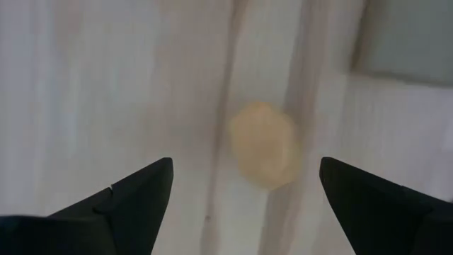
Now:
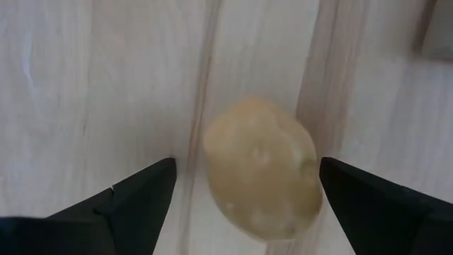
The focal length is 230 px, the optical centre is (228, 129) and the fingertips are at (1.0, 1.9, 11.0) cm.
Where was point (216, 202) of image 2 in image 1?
[236, 166]
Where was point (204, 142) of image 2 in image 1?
[227, 127]
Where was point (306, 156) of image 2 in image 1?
[293, 141]
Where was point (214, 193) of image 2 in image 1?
[234, 160]
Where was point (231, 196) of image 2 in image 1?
[244, 164]
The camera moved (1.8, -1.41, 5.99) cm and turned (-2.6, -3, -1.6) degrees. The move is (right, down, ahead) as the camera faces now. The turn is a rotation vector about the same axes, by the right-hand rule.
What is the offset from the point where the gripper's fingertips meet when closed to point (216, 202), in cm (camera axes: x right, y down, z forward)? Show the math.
Match in image 1: (236, 166)
Lens distortion: small
Without the rotation = (236, 166) rotated by (2.6, 3, 1.6) degrees = (247, 156)
Shift in y = 156 - 202 = -46 px
Pixels from centre = 156 - 129 = 27 px
Depth = (focal length × move down - pixels from centre × move ahead) / shift = (230 × (-1.41) - 27 × 5.99) / (-46) = (-324.3 - 161.73) / (-46) = -486.03 / (-46) = 10.6 cm
Right of the camera = (x - centre x) × depth / focal length = (216 - 228) × 10.6 / 230 = -0.6 cm
Down from the camera = (y - centre y) × depth / focal length = (202 - 129) × 10.6 / 230 = 3.4 cm
Offset = (right, down, depth) - fingertips = (-0.6, 3.4, 10.6) - (1.0, 1.9, 11.0) = (-1.6, 1.5, -0.4) cm
Between the fingers? maybe
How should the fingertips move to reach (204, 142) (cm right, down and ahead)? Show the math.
Match in image 1: (227, 127)
Lens distortion: small
Without the rotation = (227, 127) rotated by (2.6, 3, 1.6) degrees = (239, 117)
Shift in x = 239 - 204 = 35 px
Pixels from centre = 239 - 228 = 11 px
Depth = (focal length × move right - pixels from centre × move ahead) / shift = (230 × 1.8 - 11 × 5.99) / 35 = (414 - 65.89) / 35 = 348.11 / 35 = 9.9 cm
Right of the camera = (x - centre x) × depth / focal length = (204 - 228) × 9.9 / 230 = -1.0 cm
Down from the camera = (y - centre y) × depth / focal length = (142 - 129) × 9.9 / 230 = 0.6 cm
Offset = (right, down, depth) - fingertips = (-1.0, 0.6, 9.9) - (1.0, 1.9, 11.0) = (-2.0, -1.3, -1.1) cm
Between the fingers? maybe
